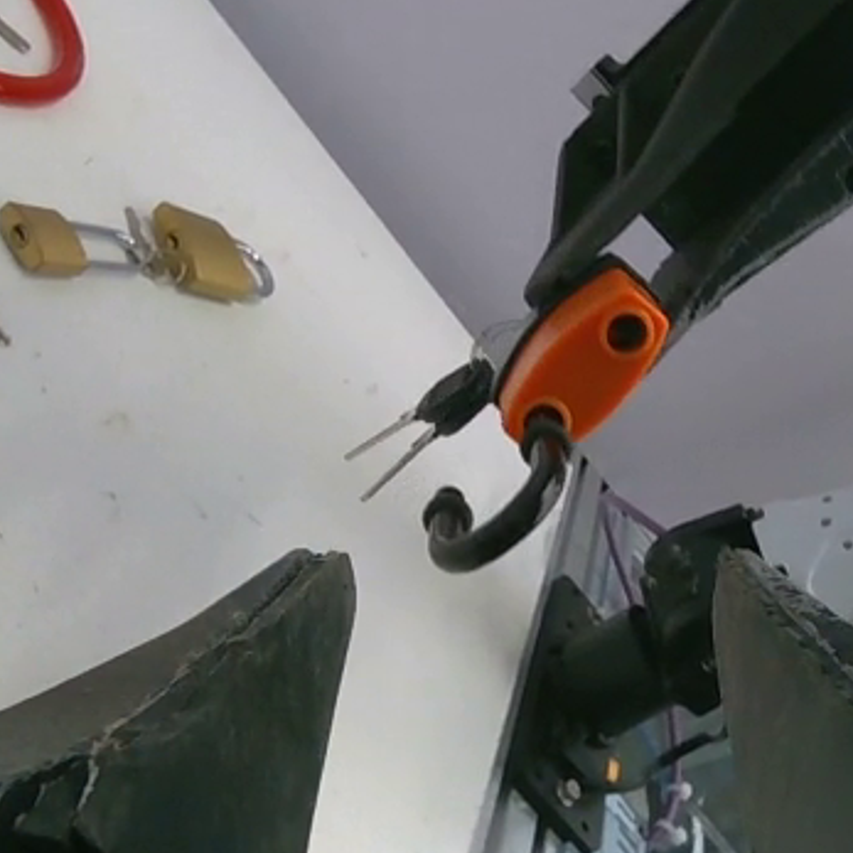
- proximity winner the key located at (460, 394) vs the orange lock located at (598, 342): The orange lock
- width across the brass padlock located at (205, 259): 2.4 in
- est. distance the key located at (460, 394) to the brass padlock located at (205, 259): 10.4 in
